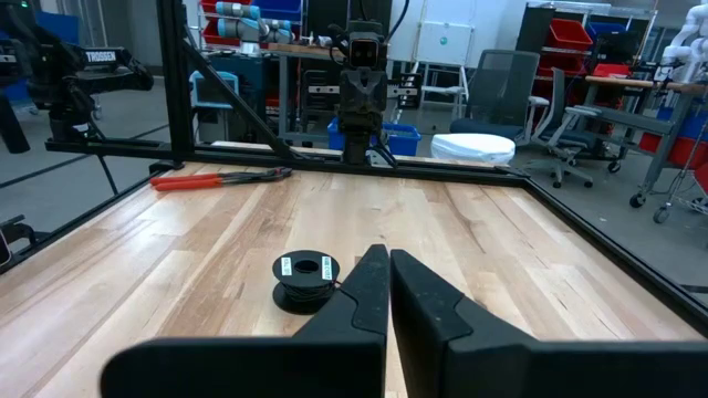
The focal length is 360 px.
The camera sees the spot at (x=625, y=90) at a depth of 3.6 m.
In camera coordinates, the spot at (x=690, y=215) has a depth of 2.9 m.
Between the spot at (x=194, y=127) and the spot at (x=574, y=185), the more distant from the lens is the spot at (x=574, y=185).
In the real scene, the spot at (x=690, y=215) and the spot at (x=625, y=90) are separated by 1.4 m, point to point.
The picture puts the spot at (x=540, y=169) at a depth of 3.6 m.
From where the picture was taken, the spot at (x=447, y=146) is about 1.8 m away.
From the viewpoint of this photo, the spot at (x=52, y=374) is 0.3 m away.
